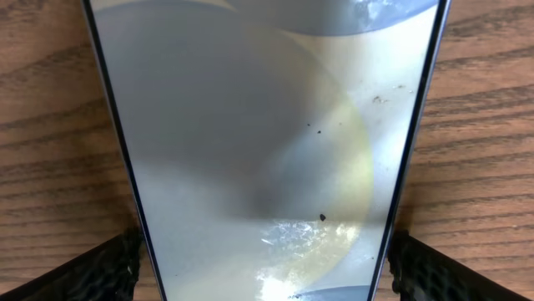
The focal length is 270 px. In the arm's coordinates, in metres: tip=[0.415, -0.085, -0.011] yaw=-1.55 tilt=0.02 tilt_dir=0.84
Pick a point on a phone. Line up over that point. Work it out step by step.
Phone: at (265, 90)
Spot straight below the gripper: (264, 247)
Gap right in the picture ≈ 0.000 m
Gap up in the picture ≈ 0.057 m
Picture right, in the arm's axes = (cos(yaw), sin(yaw)) = (cos(-1.55), sin(-1.55)) = (0.021, -1.000)
Picture up, in the arm's axes = (-sin(yaw), cos(yaw)) = (1.000, 0.021)
Move = gap right * picture right + gap up * picture up = 0.000 * (0.021, -1.000) + 0.057 * (1.000, 0.021) = (0.057, 0.001) m
Target = tip + move = (0.415, -0.085) + (0.057, 0.001) = (0.472, -0.084) m
Length of the move = sqrt(0.057^2 + 0.001^2) = 0.057 m
Lined up already (within 0.02 m)? 0.057 >= 0.02, so no
